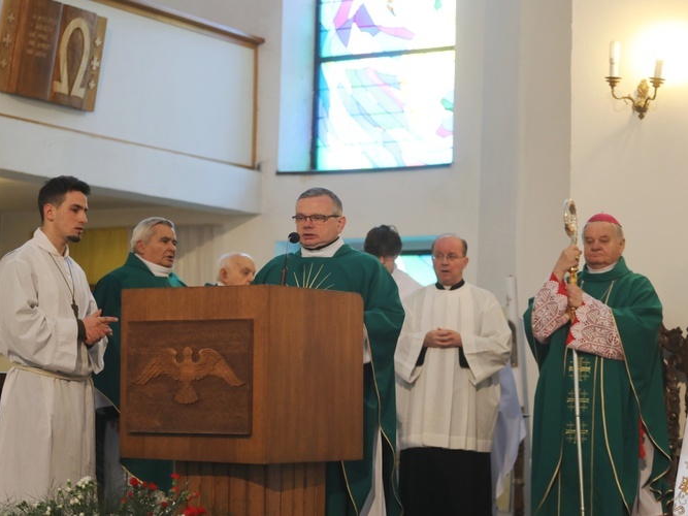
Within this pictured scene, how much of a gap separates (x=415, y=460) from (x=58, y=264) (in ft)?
9.00

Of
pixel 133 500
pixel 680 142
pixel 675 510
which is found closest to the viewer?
pixel 133 500

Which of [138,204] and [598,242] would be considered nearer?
[598,242]

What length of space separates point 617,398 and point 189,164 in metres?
5.68

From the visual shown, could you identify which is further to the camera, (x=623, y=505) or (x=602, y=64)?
(x=602, y=64)

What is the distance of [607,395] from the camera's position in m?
6.33

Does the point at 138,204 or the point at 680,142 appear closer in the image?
the point at 680,142

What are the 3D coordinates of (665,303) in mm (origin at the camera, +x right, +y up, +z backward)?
(2030, -290, -7264)

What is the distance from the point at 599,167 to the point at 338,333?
3.50 metres

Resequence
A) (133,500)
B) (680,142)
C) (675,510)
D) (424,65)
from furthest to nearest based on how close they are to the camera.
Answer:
1. (424,65)
2. (680,142)
3. (675,510)
4. (133,500)

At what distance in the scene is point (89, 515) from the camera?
418 centimetres

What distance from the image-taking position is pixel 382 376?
536 centimetres

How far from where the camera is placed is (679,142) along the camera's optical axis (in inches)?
289

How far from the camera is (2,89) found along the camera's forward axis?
9.21 meters

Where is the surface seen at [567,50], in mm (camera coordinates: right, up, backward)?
(1945, 1806, -10011)

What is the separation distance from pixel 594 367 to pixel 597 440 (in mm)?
400

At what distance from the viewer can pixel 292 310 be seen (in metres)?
4.33

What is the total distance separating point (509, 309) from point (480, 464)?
2.01 meters

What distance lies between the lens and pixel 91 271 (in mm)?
12300

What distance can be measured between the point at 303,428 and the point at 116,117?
21.1 feet

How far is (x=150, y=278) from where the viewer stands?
6.82 meters

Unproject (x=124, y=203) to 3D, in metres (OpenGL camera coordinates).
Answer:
(-2.23, 0.55, -11.73)

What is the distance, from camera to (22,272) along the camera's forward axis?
17.3ft
